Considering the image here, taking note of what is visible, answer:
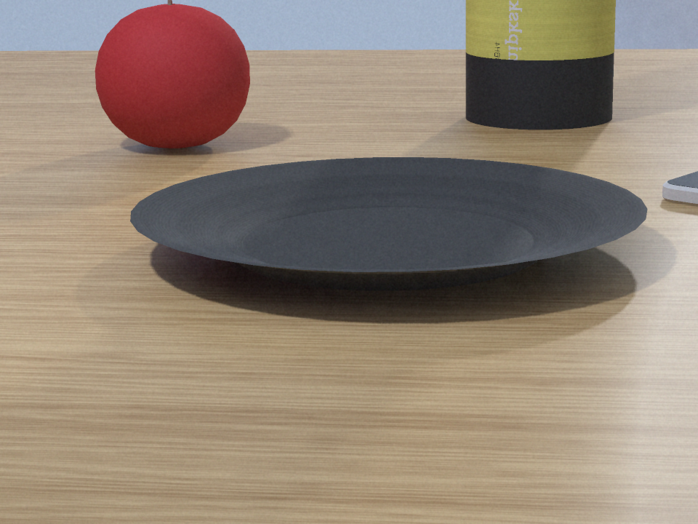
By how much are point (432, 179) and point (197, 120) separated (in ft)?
0.566

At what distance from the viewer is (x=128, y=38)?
784 mm

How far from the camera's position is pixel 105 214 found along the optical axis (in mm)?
667

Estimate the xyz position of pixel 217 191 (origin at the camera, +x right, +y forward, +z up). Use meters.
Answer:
(-0.056, 0.642, 0.031)

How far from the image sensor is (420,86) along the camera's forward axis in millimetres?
1036

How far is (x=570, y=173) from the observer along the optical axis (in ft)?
2.126

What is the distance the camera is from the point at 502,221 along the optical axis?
24.55 inches

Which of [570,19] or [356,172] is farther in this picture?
[570,19]

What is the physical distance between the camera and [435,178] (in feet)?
2.197

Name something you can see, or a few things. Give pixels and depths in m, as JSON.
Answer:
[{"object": "plate", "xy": [388, 220], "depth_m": 0.630}]

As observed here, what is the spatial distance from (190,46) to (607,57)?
0.250m

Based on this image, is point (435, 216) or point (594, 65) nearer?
point (435, 216)

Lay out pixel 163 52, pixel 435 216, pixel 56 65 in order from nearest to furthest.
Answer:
1. pixel 435 216
2. pixel 163 52
3. pixel 56 65

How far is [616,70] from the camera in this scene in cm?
109.9

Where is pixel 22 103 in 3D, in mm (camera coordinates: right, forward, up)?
(-217, 991, 105)

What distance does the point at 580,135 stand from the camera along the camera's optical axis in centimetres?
84.2

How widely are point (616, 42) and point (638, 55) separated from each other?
5029 millimetres

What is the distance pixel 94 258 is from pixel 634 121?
16.02 inches
